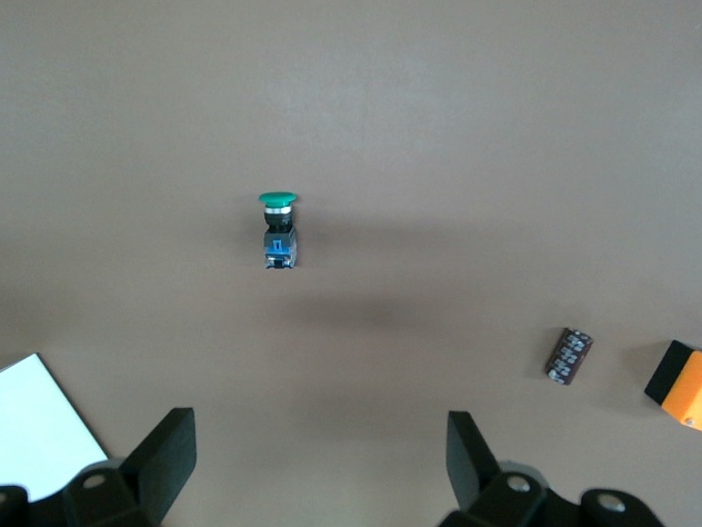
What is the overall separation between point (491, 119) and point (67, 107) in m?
0.45

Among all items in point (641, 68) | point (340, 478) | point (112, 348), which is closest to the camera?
point (641, 68)

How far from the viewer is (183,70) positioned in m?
0.45

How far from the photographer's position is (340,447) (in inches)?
21.63

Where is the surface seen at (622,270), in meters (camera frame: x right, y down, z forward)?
(0.312, 0.008, 0.488)

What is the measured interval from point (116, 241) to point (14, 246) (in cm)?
11.9

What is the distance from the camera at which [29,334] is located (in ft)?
1.70

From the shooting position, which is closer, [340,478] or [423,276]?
[423,276]

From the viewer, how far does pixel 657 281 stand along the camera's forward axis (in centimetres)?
49.0

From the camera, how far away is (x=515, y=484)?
10.3 cm

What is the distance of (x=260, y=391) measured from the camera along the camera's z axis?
1.747 feet

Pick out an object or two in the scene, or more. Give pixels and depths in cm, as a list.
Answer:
- orange box (683, 380): 48.0 cm
- button (279, 201): 44.1 cm

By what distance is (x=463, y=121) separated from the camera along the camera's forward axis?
0.45 m

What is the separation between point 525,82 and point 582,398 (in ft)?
1.25

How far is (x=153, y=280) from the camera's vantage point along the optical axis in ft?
1.64

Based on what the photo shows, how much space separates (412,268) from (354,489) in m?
0.31

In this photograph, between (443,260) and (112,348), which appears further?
(112,348)

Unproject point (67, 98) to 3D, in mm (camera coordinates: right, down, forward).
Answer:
(-301, -175, 454)
